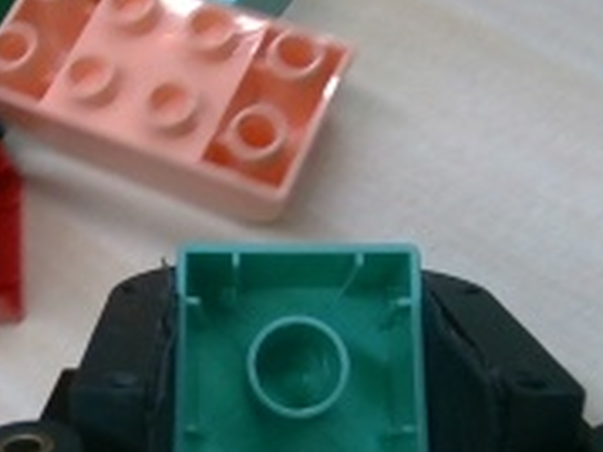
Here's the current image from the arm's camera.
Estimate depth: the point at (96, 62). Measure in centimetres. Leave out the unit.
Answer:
12.9
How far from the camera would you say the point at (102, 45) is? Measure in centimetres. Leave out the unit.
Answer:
13.3
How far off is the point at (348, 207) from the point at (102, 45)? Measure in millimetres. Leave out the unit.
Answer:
54
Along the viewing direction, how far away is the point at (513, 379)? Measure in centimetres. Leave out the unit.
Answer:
7.3
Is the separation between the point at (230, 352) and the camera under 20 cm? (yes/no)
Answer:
Yes
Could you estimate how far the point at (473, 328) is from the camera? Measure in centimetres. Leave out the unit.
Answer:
8.3
